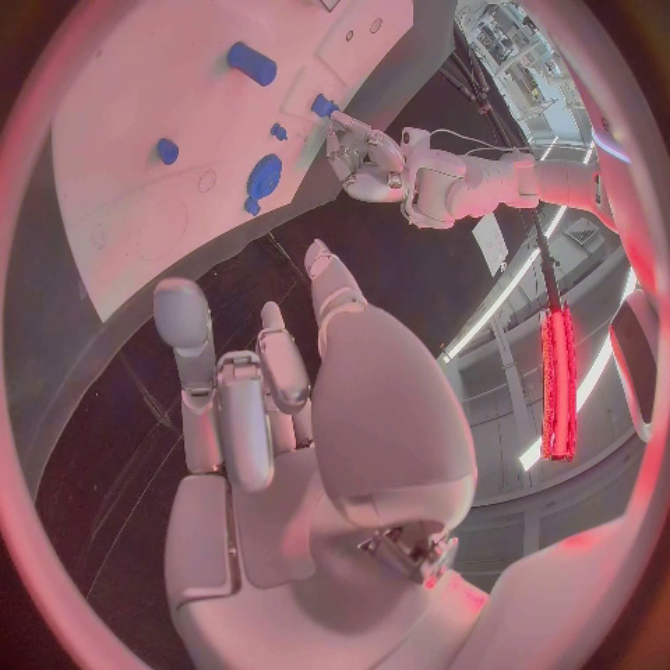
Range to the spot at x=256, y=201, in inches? Roughly 9.9 inches from the viewpoint.
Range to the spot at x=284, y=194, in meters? That's 0.341 meters.
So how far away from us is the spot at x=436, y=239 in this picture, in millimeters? I'd say 850 millimeters.
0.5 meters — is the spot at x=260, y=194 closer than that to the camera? yes
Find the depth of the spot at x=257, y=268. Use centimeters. Close to 93.7 centimeters.
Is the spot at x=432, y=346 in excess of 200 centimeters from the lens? no
